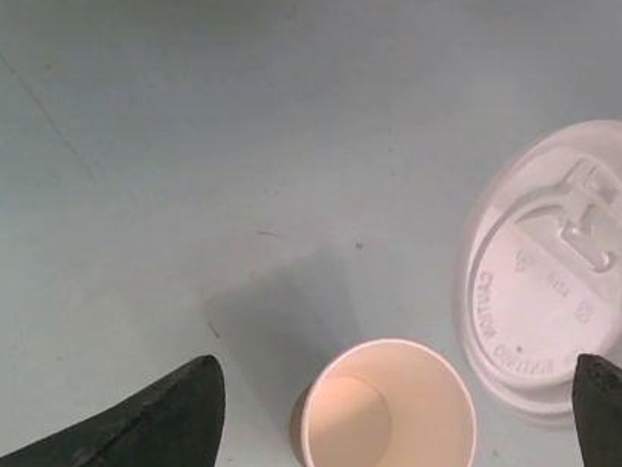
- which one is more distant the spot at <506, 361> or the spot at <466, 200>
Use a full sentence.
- Of the spot at <506, 361> and the spot at <466, 200>, the one with the larger depth is the spot at <466, 200>.
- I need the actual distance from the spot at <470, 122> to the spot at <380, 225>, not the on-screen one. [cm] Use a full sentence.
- From the spot at <470, 122> to the spot at <380, 225> it is 10.8 cm.
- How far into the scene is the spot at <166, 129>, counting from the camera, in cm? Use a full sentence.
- The distance between the lens and the spot at <166, 129> is 41.3 cm.
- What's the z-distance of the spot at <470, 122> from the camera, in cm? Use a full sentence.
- The camera is separated from the spot at <470, 122> by 46.8 cm.
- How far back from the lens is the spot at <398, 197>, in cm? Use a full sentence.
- The depth of the spot at <398, 197> is 43.9 cm.
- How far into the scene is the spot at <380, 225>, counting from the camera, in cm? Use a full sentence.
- The scene depth at the spot at <380, 225> is 43.1 cm.
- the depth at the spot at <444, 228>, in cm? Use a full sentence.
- As far as I can tell, the spot at <444, 228> is 44.2 cm from the camera.
